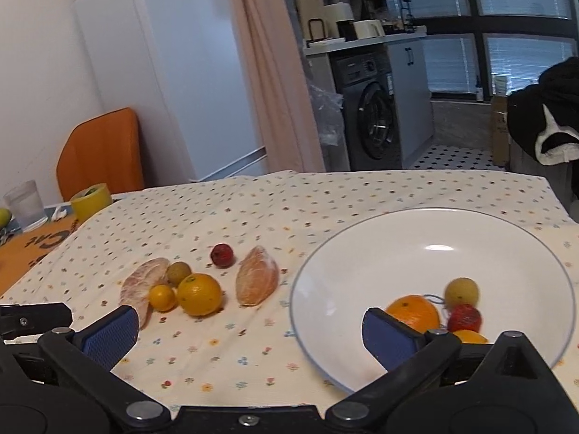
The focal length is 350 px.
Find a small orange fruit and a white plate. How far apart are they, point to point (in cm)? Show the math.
Small orange fruit: at (200, 293), depth ≈ 29.1 cm
White plate: at (385, 257), depth ≈ 28.1 cm
Offset across the image ≈ 15.9 cm
Depth offset = 29.1 − 28.1 = 1.0 cm
Distance = √(offset across the image² + depth offset²) = √(15.9² + 1.0²) = 15.9 cm
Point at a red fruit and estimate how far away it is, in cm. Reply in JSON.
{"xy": [464, 317], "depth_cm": 19.0}
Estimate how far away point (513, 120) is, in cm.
80.2
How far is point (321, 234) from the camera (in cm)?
37.0
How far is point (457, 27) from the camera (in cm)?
191.2
